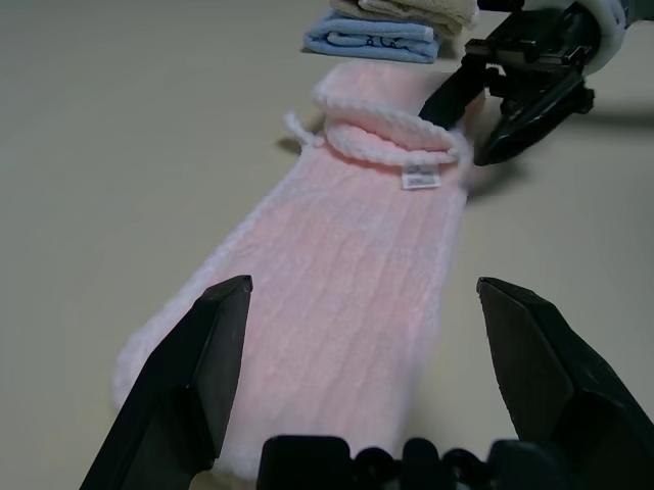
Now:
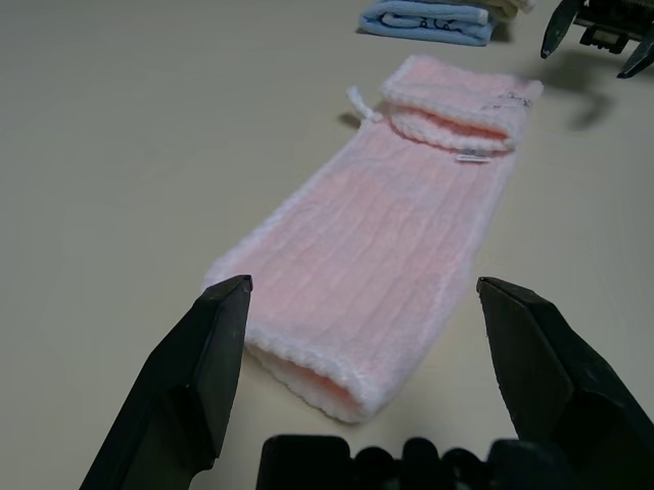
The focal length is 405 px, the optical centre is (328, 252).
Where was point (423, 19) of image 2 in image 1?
[369, 38]
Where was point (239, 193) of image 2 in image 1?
[169, 237]
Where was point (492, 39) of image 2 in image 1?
[438, 56]
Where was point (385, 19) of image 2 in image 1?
[331, 38]
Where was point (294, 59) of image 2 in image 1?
[235, 83]
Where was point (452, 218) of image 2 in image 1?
[411, 253]
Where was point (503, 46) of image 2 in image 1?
[449, 62]
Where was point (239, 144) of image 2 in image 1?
[171, 179]
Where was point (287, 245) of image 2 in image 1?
hidden
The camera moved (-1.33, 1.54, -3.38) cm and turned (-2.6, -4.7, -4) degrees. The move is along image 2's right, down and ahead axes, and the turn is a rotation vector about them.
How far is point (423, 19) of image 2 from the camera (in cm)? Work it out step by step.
Same point in image 1: (369, 38)
Lens distortion: small
Corrected for the turn = (369, 38) rotated by (2.6, 4.7, 4) degrees = (421, 16)
Shift in y = 16 - 19 = -3 px, too small to triangulate
Depth by eye: about 50.7 cm
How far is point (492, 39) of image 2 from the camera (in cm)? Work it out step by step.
Same point in image 1: (438, 56)
Lens distortion: small
Corrected for the turn = (438, 56) rotated by (2.6, 4.7, 4) degrees = (493, 37)
Shift in y = 37 - 39 = -2 px, too small to triangulate
Depth by eye: about 51.5 cm
